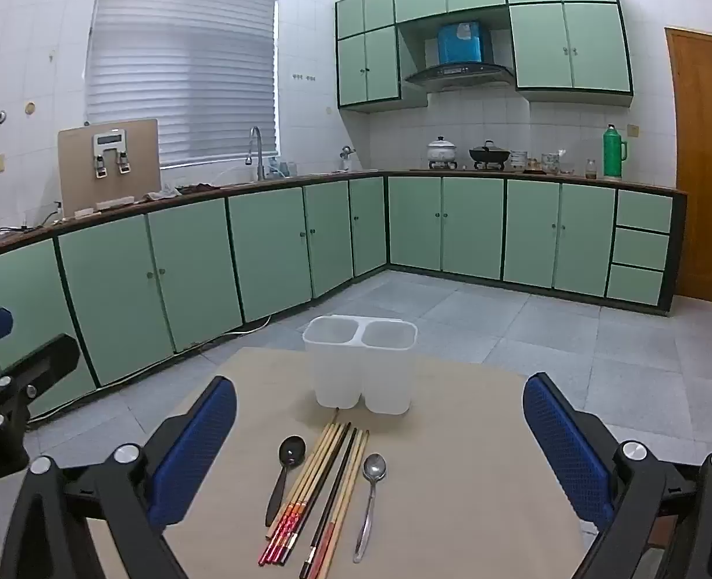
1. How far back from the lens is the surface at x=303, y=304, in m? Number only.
2.22
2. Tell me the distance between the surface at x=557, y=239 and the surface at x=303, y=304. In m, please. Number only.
1.63
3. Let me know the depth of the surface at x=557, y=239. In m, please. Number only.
1.93
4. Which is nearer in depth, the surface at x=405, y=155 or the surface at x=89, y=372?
surface at x=89, y=372
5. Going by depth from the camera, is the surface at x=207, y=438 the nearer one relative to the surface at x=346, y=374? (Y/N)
Y
